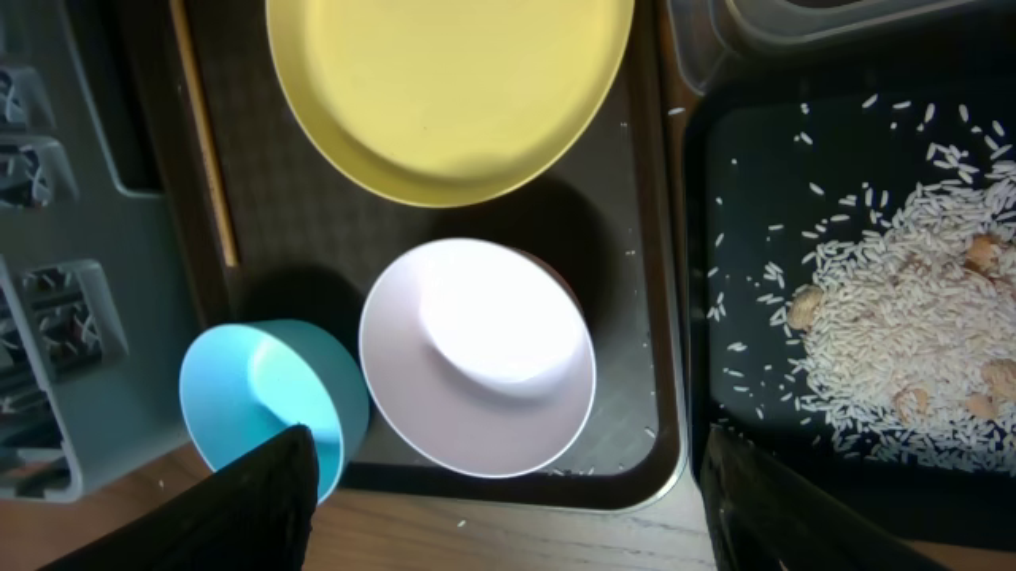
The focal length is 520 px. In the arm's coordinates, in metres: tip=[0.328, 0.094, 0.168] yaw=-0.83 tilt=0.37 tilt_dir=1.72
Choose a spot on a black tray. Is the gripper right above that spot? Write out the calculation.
Black tray: at (932, 505)
Going straight down, the gripper lands at: (615, 279)
Offset right in the picture ≈ 0.146 m
Offset up in the picture ≈ -0.093 m
Picture right, in the arm's axes = (cos(yaw), sin(yaw)) = (cos(-0.83), sin(-0.83)) = (0.675, -0.738)
Picture up, in the arm's axes = (-sin(yaw), cos(yaw)) = (0.738, 0.675)
Move = offset right * picture right + offset up * picture up = 0.146 * (0.675, -0.738) + (-0.093) * (0.738, 0.675) = (0.030, -0.171) m
Goal = tip + move = (0.328, 0.094) + (0.030, -0.171) = (0.358, -0.077) m
Distance to move = sqrt(0.030^2 + (-0.171)^2) = 0.174 m
Lined up (within 0.02 m)? 0.174 >= 0.02, so no
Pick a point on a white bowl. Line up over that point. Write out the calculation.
White bowl: at (478, 362)
Going straight down, the gripper lands at: (615, 279)
Offset right in the picture ≈ -0.074 m
Offset up in the picture ≈ -0.053 m
Picture right, in the arm's axes = (cos(yaw), sin(yaw)) = (cos(-0.83), sin(-0.83)) = (0.675, -0.738)
Picture up, in the arm's axes = (-sin(yaw), cos(yaw)) = (0.738, 0.675)
Move = offset right * picture right + offset up * picture up = -0.074 * (0.675, -0.738) + (-0.053) * (0.738, 0.675) = (-0.089, 0.019) m
Goal = tip + move = (0.328, 0.094) + (-0.089, 0.019) = (0.239, 0.113) m
Distance to move = sqrt((-0.089)^2 + 0.019^2) = 0.091 m
Lined up before moving (within 0.02 m)? 0.091 >= 0.02, so no
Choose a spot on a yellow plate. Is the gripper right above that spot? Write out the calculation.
Yellow plate: at (446, 89)
Going straight down, the gripper lands at: (615, 279)
Offset right in the picture ≈ -0.088 m
Offset up in the picture ≈ 0.094 m
Picture right, in the arm's axes = (cos(yaw), sin(yaw)) = (cos(-0.83), sin(-0.83)) = (0.675, -0.738)
Picture up, in the arm's axes = (-sin(yaw), cos(yaw)) = (0.738, 0.675)
Move = offset right * picture right + offset up * picture up = -0.088 * (0.675, -0.738) + 0.094 * (0.738, 0.675) = (0.010, 0.128) m
Goal = tip + move = (0.328, 0.094) + (0.010, 0.128) = (0.338, 0.222) m
Distance to move = sqrt(0.010^2 + 0.128^2) = 0.128 m
Lined up (within 0.02 m)? 0.128 >= 0.02, so no
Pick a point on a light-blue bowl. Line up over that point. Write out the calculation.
Light-blue bowl: at (270, 373)
Going straight down, the gripper lands at: (615, 279)
Offset right in the picture ≈ -0.226 m
Offset up in the picture ≈ -0.081 m
Picture right, in the arm's axes = (cos(yaw), sin(yaw)) = (cos(-0.83), sin(-0.83)) = (0.675, -0.738)
Picture up, in the arm's axes = (-sin(yaw), cos(yaw)) = (0.738, 0.675)
Move = offset right * picture right + offset up * picture up = -0.226 * (0.675, -0.738) + (-0.081) * (0.738, 0.675) = (-0.212, 0.112) m
Goal = tip + move = (0.328, 0.094) + (-0.212, 0.112) = (0.116, 0.206) m
Distance to move = sqrt((-0.212)^2 + 0.112^2) = 0.240 m
Lined up before moving (within 0.02 m)? 0.240 >= 0.02, so no
